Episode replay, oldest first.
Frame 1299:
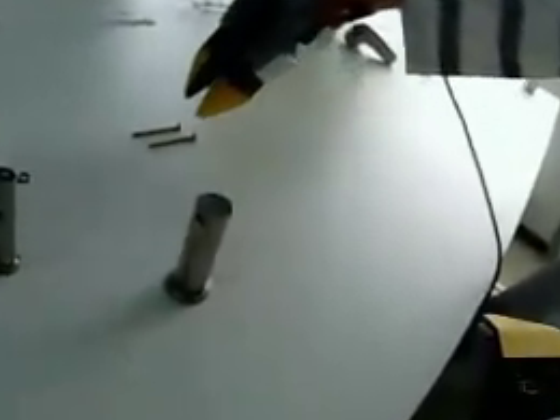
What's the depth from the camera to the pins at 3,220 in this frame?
19.3 cm

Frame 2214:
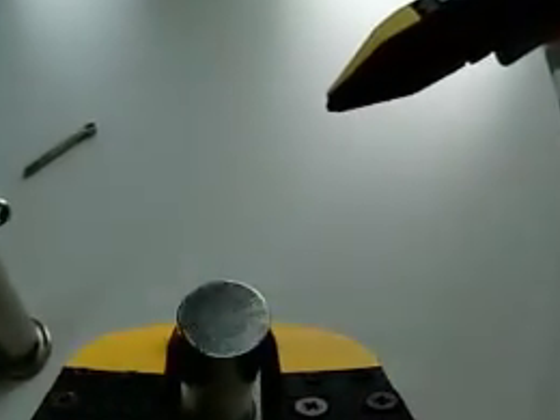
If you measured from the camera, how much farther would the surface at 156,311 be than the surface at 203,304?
6.8 cm

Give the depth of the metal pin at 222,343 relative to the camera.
9.2 cm

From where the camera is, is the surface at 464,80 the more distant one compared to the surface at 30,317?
yes

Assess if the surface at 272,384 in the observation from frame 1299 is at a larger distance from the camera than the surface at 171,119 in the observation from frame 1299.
no

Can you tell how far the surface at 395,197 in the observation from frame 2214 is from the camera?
23.0 cm

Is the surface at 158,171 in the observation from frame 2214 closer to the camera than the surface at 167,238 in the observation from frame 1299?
yes

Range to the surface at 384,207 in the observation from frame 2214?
22.4 cm

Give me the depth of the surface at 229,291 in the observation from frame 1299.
27.4 cm

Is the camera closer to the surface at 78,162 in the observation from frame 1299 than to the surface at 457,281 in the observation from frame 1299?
yes

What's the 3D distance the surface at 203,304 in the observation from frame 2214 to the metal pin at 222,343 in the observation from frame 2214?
1.1 cm

